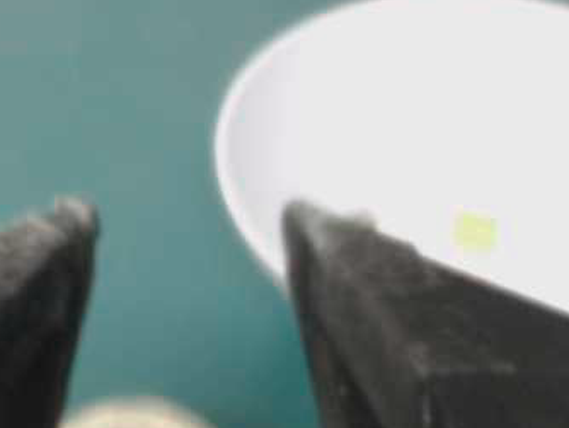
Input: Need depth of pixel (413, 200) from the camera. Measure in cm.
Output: 39.0 cm
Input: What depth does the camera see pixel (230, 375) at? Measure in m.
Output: 0.349 m
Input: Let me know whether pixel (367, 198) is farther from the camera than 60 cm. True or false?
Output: false
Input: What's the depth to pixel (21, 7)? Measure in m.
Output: 0.484 m
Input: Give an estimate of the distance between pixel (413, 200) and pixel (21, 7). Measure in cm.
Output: 20.6 cm
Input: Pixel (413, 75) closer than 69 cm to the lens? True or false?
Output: true
